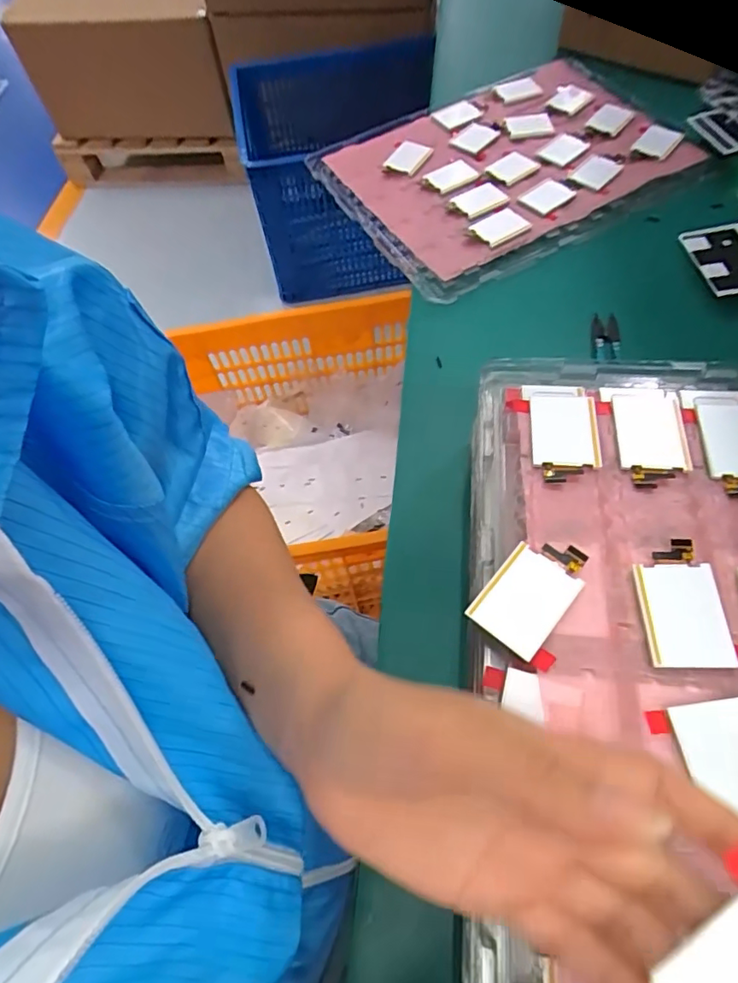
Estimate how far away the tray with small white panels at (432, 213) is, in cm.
57.9
